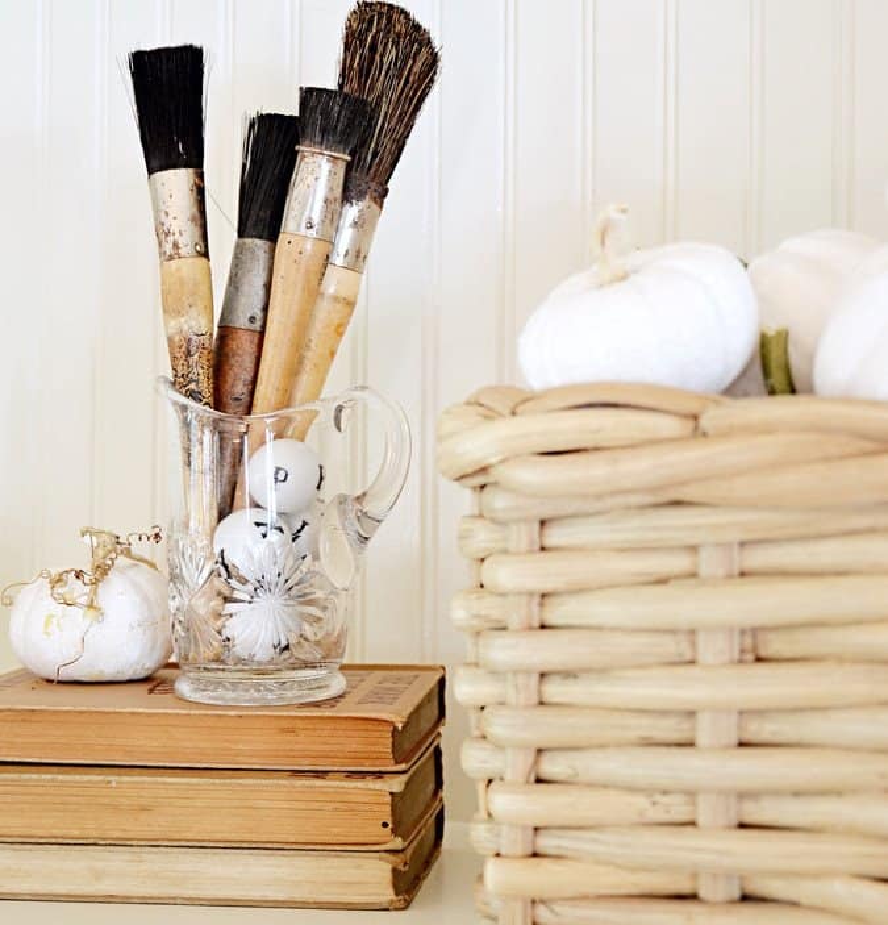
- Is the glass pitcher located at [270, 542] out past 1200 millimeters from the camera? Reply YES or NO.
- NO.
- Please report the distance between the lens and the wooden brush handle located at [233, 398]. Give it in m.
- 0.906 meters.
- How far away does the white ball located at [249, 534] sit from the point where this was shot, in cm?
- 86.3 centimeters.
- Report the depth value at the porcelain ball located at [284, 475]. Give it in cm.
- 86.2 centimeters.
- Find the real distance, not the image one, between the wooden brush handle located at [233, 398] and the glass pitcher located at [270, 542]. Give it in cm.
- 8.0 centimeters.
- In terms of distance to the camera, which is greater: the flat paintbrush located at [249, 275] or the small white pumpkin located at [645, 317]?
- The flat paintbrush.
